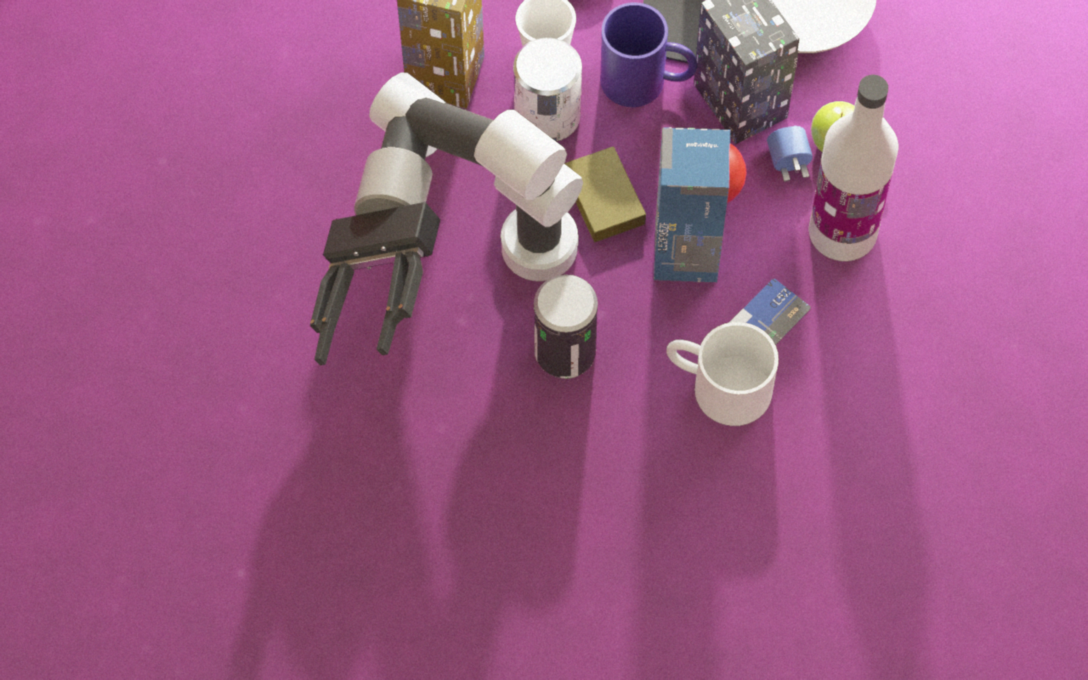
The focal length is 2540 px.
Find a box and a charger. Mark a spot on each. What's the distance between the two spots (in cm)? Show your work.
Box: pixel (606, 195), depth ≈ 279.9 cm
Charger: pixel (790, 150), depth ≈ 280.9 cm
Gap across the image ≈ 20.9 cm
Depth gap = 280.9 − 279.9 = 1.0 cm
Distance = √(gap across the image² + depth gap²) = √(20.9² + 1.0²) = 20.9 cm
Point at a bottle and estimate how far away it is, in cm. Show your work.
Location: (854, 177)
Opposite edges: (821, 160), (892, 174)
Apparent size = √((892 − 821)² + (174 − 160)²) = 72 px
Real size ≈ 7.5 cm
Depth = focal length × real size / apparent size = 2540 × 7.5 / 72 = 264.6 cm
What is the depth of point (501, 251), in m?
2.790
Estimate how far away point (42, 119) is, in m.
2.873
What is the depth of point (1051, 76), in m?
2.891
